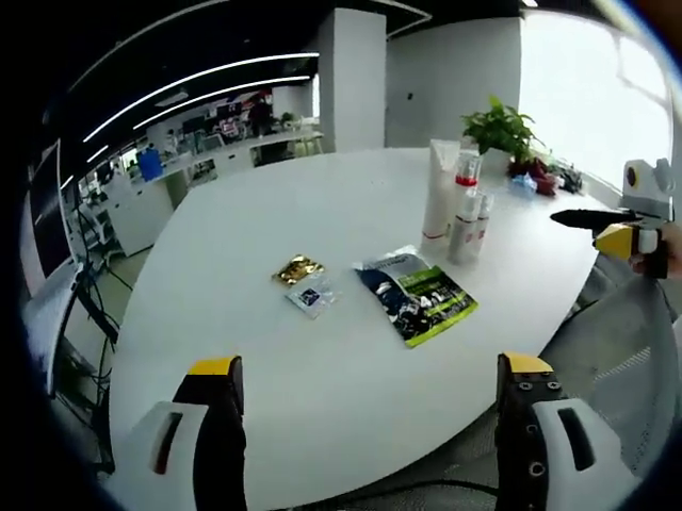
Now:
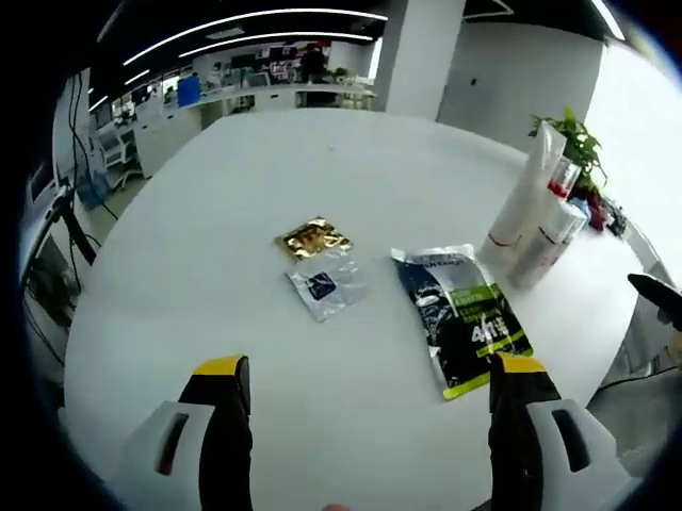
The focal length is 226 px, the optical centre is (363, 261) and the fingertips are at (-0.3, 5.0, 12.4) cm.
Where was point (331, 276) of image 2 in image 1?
[315, 290]
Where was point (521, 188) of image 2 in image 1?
[433, 192]
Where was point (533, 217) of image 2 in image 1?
[450, 209]
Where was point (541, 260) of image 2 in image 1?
[465, 237]
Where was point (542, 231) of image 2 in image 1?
[458, 217]
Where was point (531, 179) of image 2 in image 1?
[437, 182]
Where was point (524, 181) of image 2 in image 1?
[433, 185]
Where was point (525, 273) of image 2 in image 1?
[457, 251]
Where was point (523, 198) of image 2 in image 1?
[437, 198]
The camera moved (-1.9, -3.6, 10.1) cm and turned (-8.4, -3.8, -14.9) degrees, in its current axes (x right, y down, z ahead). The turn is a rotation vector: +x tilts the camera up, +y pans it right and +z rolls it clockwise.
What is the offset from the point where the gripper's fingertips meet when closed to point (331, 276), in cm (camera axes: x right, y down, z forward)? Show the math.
In image 1: (315, 290)
Lens distortion: small
Corrected for the turn = (315, 290) rotated by (8.4, 3.8, 14.9) degrees = (329, 246)
Shift in y = 246 - 276 = -30 px
Pixels from centre = 246 - 261 = -15 px
Depth = (focal length * move down - pixels from centre * move ahead) / shift = (226 * (-3.6) - (-15) * 10.1) / (-30) = (-813.6 - (-151.5)) / (-30) = -662.1 / (-30) = 22.1 cm
Right of the camera = (x - centre x) * depth / focal length = (331 - 363) * 22.1 / 226 = -3.1 cm
Down from the camera = (y - centre y) * depth / focal length = (276 - 261) * 22.1 / 226 = 1.5 cm
From the fingertips = (right, down, depth) - fingertips = (-3.1, 1.5, 22.1) - (-0.3, 5.0, 12.4) = (-2.8, -3.5, 9.7) cm
Between the fingers? no
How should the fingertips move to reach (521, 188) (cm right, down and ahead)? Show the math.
In image 1: (433, 192)
Lens distortion: too large to triangulate
Depth by eye: about 18.8 cm
Right of the camera: about 16.8 cm
Down from the camera: about -7.7 cm
From the fingertips = (right, down, depth) - fingertips = (16.8, -7.7, 18.8) - (-0.3, 5.0, 12.4) = (17.1, -12.7, 6.4) cm
Between the fingers? no
